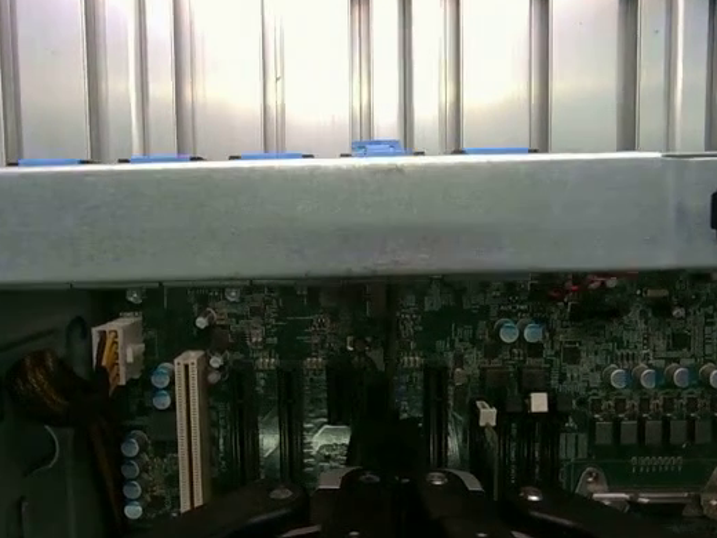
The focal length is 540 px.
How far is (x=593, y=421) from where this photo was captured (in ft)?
0.758

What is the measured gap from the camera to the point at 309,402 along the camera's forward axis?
0.231m

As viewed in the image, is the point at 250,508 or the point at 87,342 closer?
the point at 250,508

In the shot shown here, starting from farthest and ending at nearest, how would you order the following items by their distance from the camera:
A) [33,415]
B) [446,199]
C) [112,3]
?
[112,3]
[33,415]
[446,199]

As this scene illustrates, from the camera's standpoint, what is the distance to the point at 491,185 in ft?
0.251

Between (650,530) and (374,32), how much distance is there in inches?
8.44

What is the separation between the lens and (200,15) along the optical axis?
0.782ft

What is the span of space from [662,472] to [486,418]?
88 mm

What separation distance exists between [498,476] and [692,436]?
0.274 ft

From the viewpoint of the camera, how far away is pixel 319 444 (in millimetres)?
231

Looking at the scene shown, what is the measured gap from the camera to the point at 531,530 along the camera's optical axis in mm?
96

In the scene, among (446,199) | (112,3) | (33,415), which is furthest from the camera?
(112,3)

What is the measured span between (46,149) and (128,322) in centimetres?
9.3

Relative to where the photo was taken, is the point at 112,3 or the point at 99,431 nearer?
the point at 99,431

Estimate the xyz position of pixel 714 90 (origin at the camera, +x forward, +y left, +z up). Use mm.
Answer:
(242, -159, 80)

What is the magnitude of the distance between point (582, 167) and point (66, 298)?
0.635 ft

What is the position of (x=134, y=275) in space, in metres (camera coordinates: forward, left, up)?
(0.077, 0.032, -0.001)

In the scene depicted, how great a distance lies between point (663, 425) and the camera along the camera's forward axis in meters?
0.230

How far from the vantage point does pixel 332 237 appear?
77 millimetres

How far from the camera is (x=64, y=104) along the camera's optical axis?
240mm

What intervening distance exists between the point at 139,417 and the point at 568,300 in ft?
0.619

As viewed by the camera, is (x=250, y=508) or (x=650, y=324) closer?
(x=250, y=508)

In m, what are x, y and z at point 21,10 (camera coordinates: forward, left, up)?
(0.238, 0.151, 0.116)
